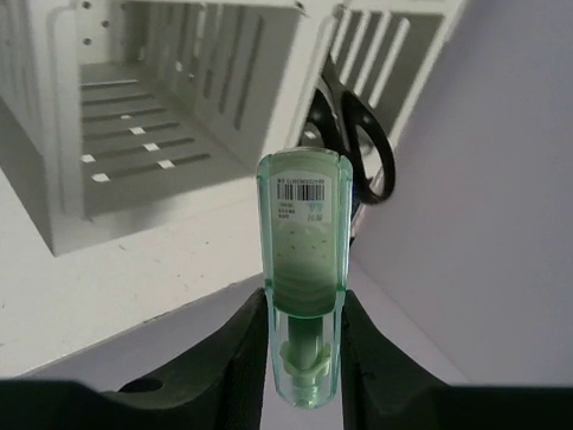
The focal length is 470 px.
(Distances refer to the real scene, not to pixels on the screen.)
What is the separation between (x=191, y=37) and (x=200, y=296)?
1.163 feet

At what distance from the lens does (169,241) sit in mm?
422

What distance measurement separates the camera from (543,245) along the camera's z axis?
1.575 ft

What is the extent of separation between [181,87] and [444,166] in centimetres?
40.5

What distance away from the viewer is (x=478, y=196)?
1.735 ft

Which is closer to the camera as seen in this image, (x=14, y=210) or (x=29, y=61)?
(x=29, y=61)

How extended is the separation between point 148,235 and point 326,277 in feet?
0.953

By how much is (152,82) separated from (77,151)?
109 mm

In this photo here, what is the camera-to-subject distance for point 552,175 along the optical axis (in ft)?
1.498

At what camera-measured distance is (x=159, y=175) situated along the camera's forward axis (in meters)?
0.192

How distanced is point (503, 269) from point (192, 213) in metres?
0.445

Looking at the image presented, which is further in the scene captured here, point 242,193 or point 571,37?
point 571,37

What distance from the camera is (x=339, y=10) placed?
0.562ft

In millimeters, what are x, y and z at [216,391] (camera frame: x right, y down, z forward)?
(-11, 27, 72)

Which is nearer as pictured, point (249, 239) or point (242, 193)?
point (242, 193)

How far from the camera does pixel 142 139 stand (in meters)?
0.207

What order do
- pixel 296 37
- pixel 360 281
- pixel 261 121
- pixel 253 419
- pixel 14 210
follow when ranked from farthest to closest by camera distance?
1. pixel 360 281
2. pixel 14 210
3. pixel 261 121
4. pixel 296 37
5. pixel 253 419

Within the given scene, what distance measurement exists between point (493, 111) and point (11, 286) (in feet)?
1.558

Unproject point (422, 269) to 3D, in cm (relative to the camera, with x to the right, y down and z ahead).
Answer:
(18.6, 7.5, 62.2)

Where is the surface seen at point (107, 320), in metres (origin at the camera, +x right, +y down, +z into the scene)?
(-0.167, 0.099, 0.440)

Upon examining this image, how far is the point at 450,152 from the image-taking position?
1.790 ft

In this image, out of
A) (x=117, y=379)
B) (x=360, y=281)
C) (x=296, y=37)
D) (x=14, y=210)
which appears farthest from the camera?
(x=360, y=281)

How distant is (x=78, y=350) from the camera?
0.444m
